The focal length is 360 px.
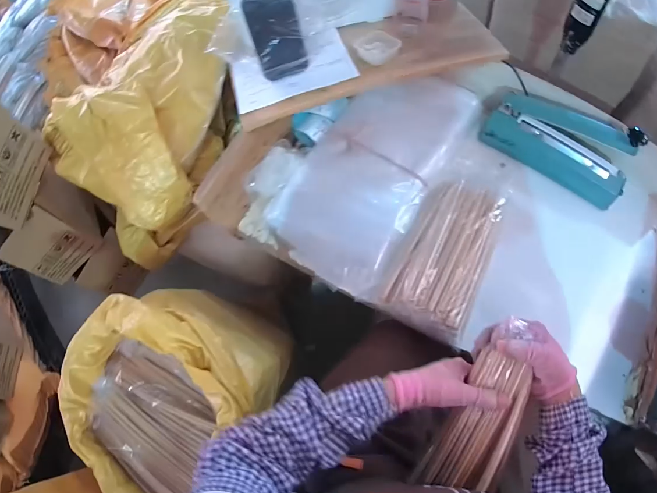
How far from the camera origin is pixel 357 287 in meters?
0.579

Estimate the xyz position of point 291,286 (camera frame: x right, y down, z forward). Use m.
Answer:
(-0.105, 0.110, 1.006)

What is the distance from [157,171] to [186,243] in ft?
0.901

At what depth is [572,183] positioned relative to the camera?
1.893ft

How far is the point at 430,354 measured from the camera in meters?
0.584

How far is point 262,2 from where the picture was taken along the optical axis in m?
0.454

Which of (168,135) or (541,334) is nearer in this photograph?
(541,334)

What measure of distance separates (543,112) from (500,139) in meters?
0.107

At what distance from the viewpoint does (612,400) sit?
17.80 inches

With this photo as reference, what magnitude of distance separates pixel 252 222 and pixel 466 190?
0.390 metres

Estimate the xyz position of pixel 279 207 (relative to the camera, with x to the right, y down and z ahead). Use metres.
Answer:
(-0.088, -0.069, 0.635)

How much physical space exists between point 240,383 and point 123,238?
0.573m

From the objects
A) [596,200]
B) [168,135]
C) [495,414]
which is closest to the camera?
[495,414]

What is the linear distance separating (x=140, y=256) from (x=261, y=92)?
49.1 cm

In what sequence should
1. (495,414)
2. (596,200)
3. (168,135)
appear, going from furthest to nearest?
(168,135) > (596,200) > (495,414)

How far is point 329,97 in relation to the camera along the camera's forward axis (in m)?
0.581

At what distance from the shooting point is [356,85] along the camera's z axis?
0.576 metres

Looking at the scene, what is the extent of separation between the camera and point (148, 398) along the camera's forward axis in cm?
51.1

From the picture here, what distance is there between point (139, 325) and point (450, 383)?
0.416 metres

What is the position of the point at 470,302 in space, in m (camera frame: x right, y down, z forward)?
(0.222, 0.089, 0.532)

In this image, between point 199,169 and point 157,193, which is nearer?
point 157,193

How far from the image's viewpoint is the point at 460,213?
0.566m
